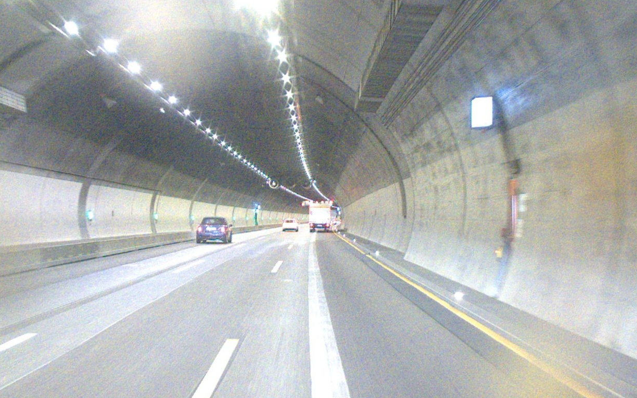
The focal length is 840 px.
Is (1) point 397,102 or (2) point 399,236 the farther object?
(2) point 399,236

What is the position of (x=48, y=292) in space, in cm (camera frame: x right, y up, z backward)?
(-526, -174, -1634)

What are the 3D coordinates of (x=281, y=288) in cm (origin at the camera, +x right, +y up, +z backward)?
(-79, -184, -1802)

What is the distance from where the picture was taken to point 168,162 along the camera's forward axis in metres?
63.1

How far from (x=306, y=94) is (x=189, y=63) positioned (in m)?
6.33

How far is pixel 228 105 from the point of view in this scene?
5239 centimetres

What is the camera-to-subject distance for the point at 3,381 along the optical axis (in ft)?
25.4

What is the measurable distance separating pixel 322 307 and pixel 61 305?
442 cm

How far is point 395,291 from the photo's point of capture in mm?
17645

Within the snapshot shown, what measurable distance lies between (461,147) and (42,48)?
47.9 feet

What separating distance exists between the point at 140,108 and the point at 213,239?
758 centimetres

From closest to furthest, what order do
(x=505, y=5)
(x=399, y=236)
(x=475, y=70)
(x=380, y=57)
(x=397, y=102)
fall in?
(x=505, y=5)
(x=475, y=70)
(x=380, y=57)
(x=397, y=102)
(x=399, y=236)

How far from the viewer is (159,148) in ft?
186

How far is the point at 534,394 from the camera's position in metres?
7.30

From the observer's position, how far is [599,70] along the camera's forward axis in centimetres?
1035

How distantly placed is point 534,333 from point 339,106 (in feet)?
93.7

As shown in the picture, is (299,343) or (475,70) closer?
(299,343)

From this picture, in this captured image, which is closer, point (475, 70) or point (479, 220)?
point (475, 70)

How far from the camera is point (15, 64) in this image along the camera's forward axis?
2679 centimetres

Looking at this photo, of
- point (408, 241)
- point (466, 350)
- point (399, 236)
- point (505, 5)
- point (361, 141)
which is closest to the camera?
point (466, 350)

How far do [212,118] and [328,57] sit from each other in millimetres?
29993

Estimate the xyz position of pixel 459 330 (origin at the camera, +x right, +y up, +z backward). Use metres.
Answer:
(1.96, -1.74, -11.53)

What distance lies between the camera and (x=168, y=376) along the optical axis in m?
8.07
